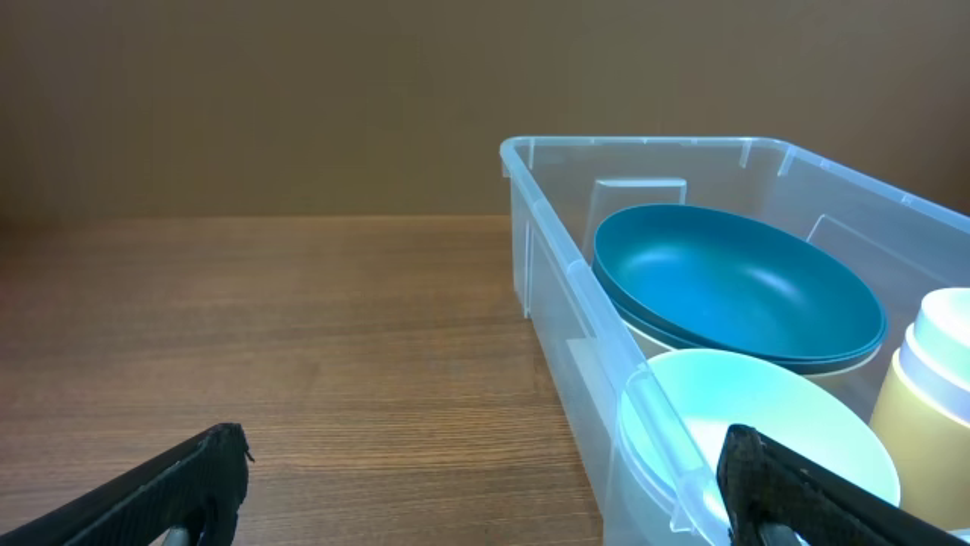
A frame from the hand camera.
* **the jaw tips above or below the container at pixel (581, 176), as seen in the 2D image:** below
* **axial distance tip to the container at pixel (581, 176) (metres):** 0.373
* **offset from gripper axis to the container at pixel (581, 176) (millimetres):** right 87, then down 46
